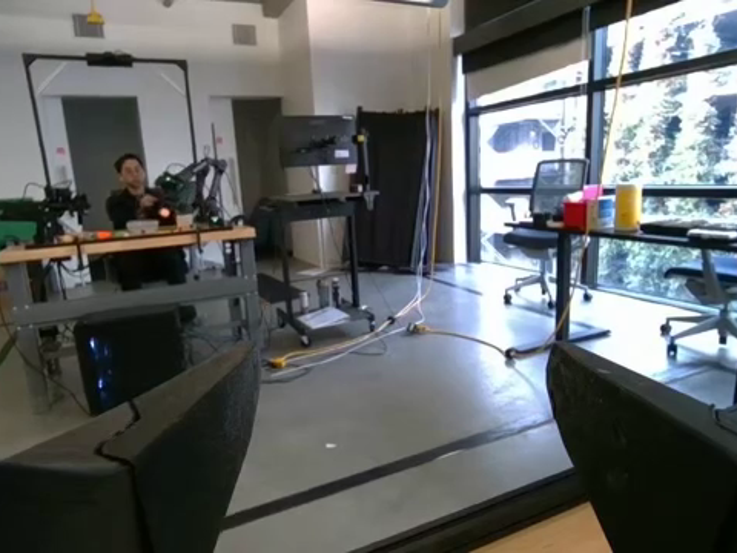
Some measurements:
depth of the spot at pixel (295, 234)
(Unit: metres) The spot at pixel (295, 234) has a depth from the camera of 5.06 meters.
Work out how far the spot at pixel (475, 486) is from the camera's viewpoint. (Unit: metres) Relative to the camera, the spot at pixel (475, 486) sits at a depth of 1.67 meters.
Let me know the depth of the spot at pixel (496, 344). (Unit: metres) Along the camera's viewing axis, the spot at pixel (496, 344) is 2.83 meters out.
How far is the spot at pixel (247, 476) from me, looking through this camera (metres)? The spot at pixel (247, 476) lies at roughly 1.80 meters from the camera.
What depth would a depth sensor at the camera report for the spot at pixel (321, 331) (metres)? In this image, the depth of the spot at pixel (321, 331) is roughly 3.26 meters.
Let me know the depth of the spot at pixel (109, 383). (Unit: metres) Relative to the camera, the spot at pixel (109, 383) sits at a depth of 2.29 meters.
